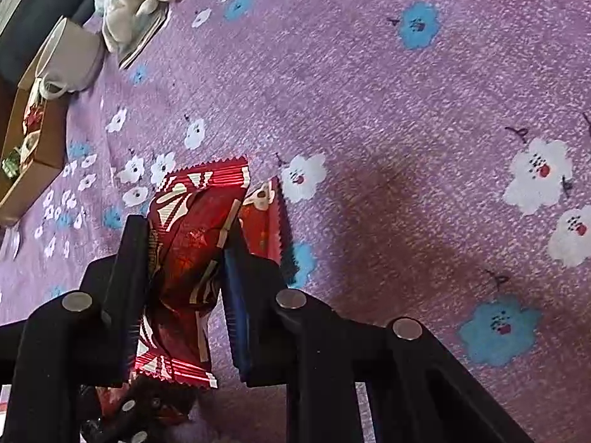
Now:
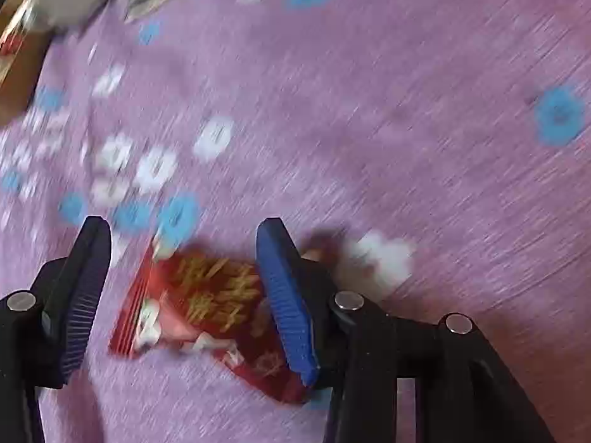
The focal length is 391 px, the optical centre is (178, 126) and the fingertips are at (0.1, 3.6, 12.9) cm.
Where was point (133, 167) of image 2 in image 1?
[148, 172]
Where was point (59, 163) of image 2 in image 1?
[97, 191]
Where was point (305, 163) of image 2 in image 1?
[250, 127]
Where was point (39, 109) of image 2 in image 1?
[73, 159]
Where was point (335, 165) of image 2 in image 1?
[267, 120]
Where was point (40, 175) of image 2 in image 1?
[85, 206]
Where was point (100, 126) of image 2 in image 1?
[119, 153]
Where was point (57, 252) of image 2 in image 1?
[108, 253]
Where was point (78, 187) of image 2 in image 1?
[114, 203]
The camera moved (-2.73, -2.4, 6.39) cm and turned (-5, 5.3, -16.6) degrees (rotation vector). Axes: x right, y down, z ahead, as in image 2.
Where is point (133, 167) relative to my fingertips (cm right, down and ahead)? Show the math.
Same point in image 1: (148, 172)
Lens distortion: small
Corrected for the turn = (148, 172) rotated by (5, -5.3, 16.6) degrees = (105, 123)
Disparity in y = 123 - 167 = -44 px
Pixels from centre = 123 - 126 = -3 px
Depth = (focal length * move down - pixels from centre * move ahead) / disparity = (391 * (-2.4) - (-3) * 6.39) / (-44) = (-938.4 - (-19.17)) / (-44) = -919.23 / (-44) = 20.9 cm
Right of the camera = (x - centre x) * depth / focal length = (133 - 178) * 20.9 / 391 = -2.4 cm
Down from the camera = (y - centre y) * depth / focal length = (167 - 126) * 20.9 / 391 = 2.2 cm
From the fingertips = (right, down, depth) - fingertips = (-2.4, 2.2, 20.9) - (0.1, 3.6, 12.9) = (-2.5, -1.4, 8.0) cm
Between the fingers? no
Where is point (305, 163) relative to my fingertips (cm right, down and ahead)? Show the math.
Same point in image 1: (250, 127)
Lens distortion: small
Corrected for the turn = (250, 127) rotated by (5, -5.3, 16.6) degrees = (215, 109)
Disparity in x = 215 - 305 = -90 px
Pixels from centre = 215 - 178 = 37 px
Depth = (focal length * move right - pixels from centre * move ahead) / disparity = (391 * (-2.73) - 37 * 6.39) / (-90) = (-1067.43 - 236.43) / (-90) = -1303.86 / (-90) = 14.5 cm
Right of the camera ≈ 4.9 cm
Down from the camera ≈ 1.5 cm
From the fingertips = (right, down, depth) - fingertips = (4.9, 1.5, 14.5) - (0.1, 3.6, 12.9) = (4.8, -2.1, 1.6) cm
Between the fingers? no
